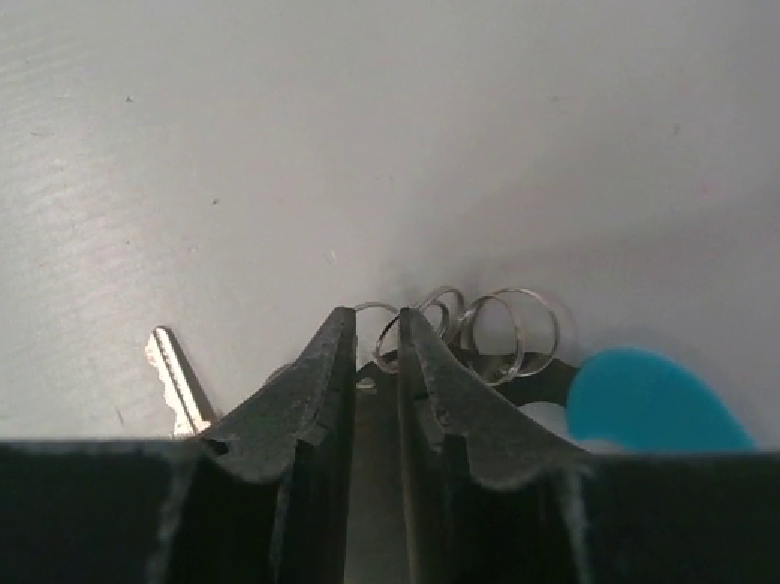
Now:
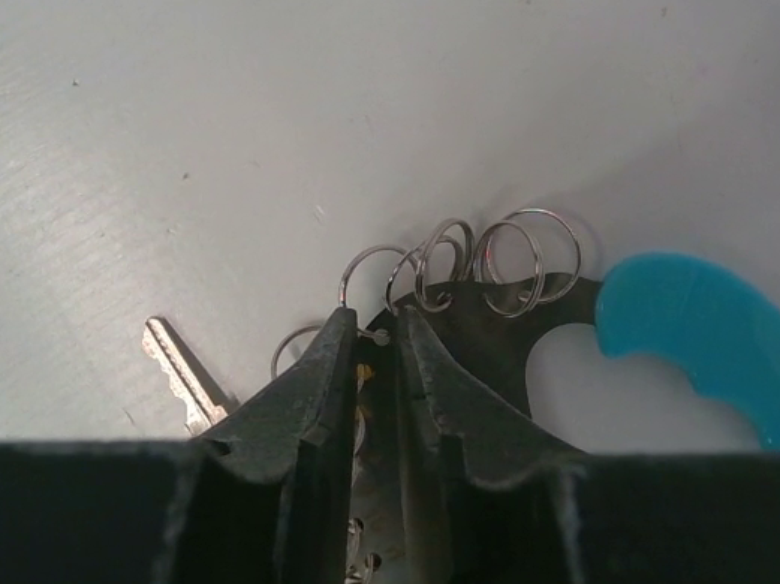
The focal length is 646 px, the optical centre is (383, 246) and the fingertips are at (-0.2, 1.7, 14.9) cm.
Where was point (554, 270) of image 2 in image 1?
[532, 350]
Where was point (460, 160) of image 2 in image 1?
[463, 234]
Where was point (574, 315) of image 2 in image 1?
[547, 394]
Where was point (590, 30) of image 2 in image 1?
[604, 136]
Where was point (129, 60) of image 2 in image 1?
[184, 87]
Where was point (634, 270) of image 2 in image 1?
[609, 362]
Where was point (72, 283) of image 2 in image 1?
[91, 282]
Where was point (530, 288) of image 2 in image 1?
[510, 362]
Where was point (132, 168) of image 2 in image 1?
[167, 186]
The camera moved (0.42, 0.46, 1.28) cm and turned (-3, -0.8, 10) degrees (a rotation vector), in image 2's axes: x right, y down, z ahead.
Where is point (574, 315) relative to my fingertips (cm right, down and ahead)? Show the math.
In image 1: (547, 394)
Lens distortion: small
Corrected for the turn = (547, 394) rotated by (3, 0.8, -10) degrees = (575, 328)
Parallax in y = 328 − 315 = 13 px
Pixels from centre = 328 − 246 = 82 px
Depth = (focal length × move down − pixels from centre × move ahead) / parallax = (646 × 0.46 − 82 × 1.28) / 13 = (297.16 − 104.96) / 13 = 192.2 / 13 = 14.8 cm
Right of the camera = (x − centre x) × depth / focal length = (574 − 383) × 14.8 / 646 = 4.4 cm
Down from the camera = (y − centre y) × depth / focal length = (315 − 246) × 14.8 / 646 = 1.6 cm
From the fingertips = (right, down, depth) − fingertips = (4.4, 1.6, 14.8) − (-0.2, 1.7, 14.9) = (4.6, -0.1, -0.1) cm
Would closing now pinch that exact spot? maybe
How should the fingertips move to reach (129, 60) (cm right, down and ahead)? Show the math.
In image 1: (184, 87)
Lens distortion: small
Corrected for the turn = (184, 87) rotated by (3, 0.8, -10) degrees = (164, 88)
Parallax in x = 164 − 129 = 35 px
Pixels from centre = 164 − 383 = -219 px
Depth = (focal length × move right − pixels from centre × move ahead) / parallax = (646 × 0.42 − (-219) × 1.28) / 35 = (271.32 − (-280.32)) / 35 = 551.64 / 35 = 15.8 cm
Right of the camera = (x − centre x) × depth / focal length = (129 − 383) × 15.8 / 646 = -6.2 cm
Down from the camera = (y − centre y) × depth / focal length = (60 − 246) × 15.8 / 646 = -4.5 cm
From the fingertips = (right, down, depth) − fingertips = (-6.2, -4.5, 15.8) − (-0.2, 1.7, 14.9) = (-6.0, -6.2, 0.9) cm
Would closing now pinch that exact spot? no
